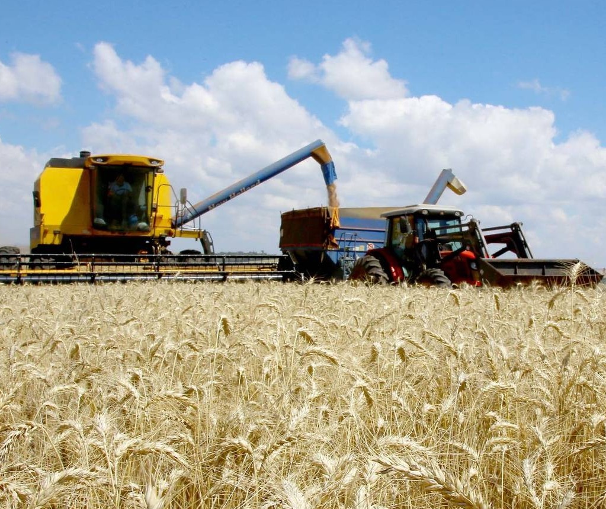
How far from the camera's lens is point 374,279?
39.5 ft

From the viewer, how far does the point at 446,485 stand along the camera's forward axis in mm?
1003

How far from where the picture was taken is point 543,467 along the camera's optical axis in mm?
1938

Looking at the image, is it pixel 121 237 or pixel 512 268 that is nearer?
pixel 512 268

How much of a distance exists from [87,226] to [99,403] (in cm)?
1329

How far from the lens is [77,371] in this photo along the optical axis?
2742 mm

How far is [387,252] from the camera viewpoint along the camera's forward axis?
1282cm

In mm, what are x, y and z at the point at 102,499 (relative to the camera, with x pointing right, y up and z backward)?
(-589, -724, -1901)

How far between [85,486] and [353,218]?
56.5 ft

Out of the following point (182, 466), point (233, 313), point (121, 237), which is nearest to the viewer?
point (182, 466)

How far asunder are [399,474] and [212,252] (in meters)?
17.0

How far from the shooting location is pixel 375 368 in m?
3.23

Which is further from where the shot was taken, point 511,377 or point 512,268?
point 512,268

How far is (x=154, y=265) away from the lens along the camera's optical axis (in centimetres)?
1421

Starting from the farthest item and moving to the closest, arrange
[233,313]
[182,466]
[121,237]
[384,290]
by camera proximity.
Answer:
[121,237]
[384,290]
[233,313]
[182,466]

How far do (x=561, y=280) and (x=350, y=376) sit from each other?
813cm

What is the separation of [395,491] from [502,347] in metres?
1.18

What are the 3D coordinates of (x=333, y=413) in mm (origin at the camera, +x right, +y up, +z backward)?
(117, -605, -2413)

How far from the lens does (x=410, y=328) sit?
4306mm

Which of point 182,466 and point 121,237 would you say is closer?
point 182,466

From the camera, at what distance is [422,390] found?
10.2 feet

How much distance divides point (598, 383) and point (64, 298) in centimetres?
654

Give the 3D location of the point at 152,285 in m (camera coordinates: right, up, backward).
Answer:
(-2.40, -0.50, -10.46)
